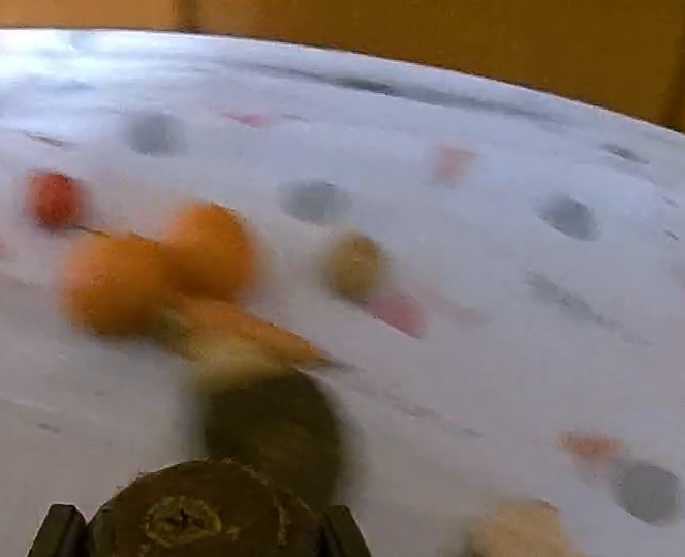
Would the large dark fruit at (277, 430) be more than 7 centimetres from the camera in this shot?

yes

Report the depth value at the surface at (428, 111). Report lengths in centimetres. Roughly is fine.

42

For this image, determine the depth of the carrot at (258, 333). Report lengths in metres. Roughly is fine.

0.22

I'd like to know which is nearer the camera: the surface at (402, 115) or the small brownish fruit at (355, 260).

small brownish fruit at (355, 260)

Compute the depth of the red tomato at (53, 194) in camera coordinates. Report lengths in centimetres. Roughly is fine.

26

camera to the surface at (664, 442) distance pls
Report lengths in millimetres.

219

